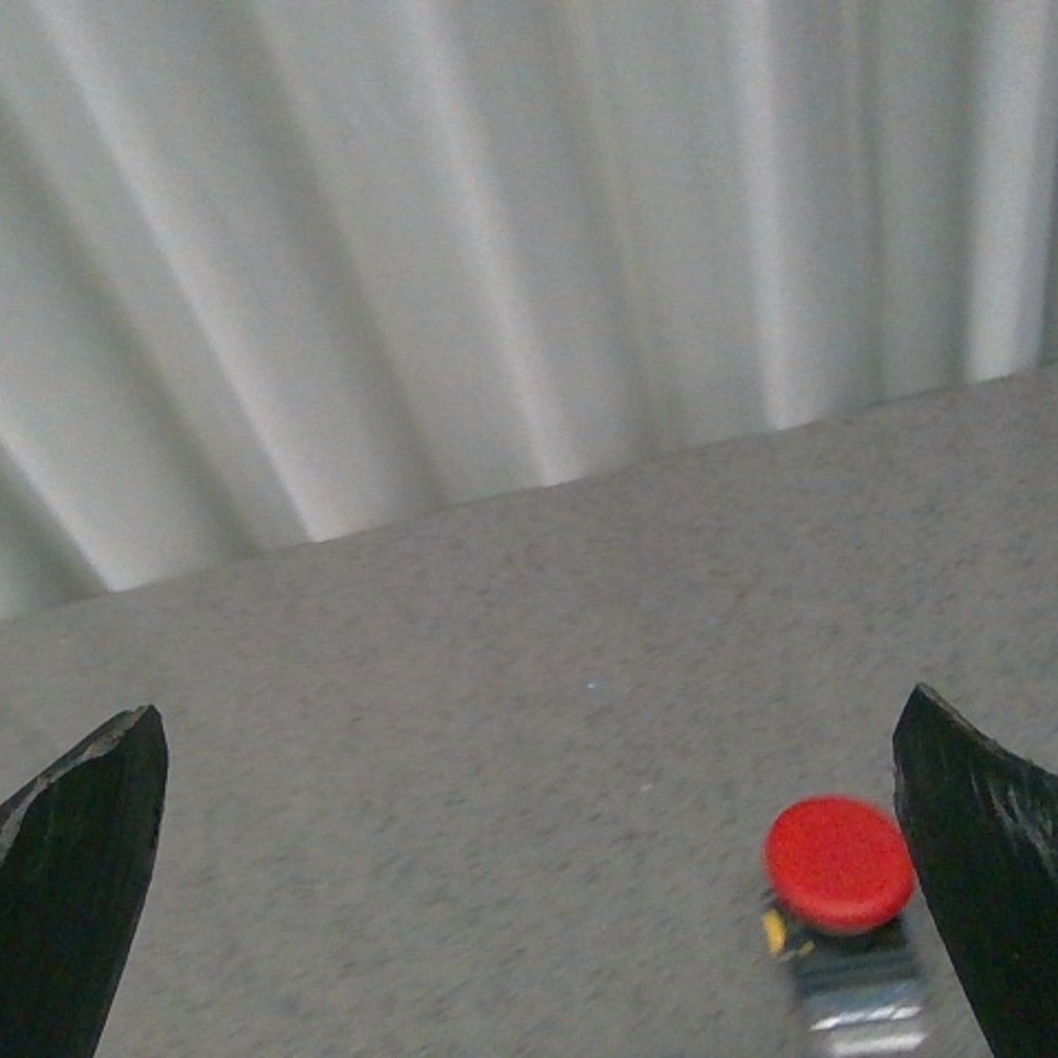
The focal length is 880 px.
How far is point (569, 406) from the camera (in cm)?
54.2
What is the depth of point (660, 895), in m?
0.330
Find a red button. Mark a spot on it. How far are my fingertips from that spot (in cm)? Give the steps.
Where the fingertips would meet: pixel (510, 727), depth ≈ 10.2 cm
Red button: pixel (843, 865), depth ≈ 24.2 cm
Forward = object depth − fingertip depth = 24.2 − 10.2 = 14.0 cm
Right of the fingertips ≈ 10.4 cm
Down from the fingertips ≈ 6.8 cm
Total distance = √(forward² + right² + down²) = √(14.0² + 10.4² + 6.8²) = 18.7 cm
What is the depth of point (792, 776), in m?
0.350
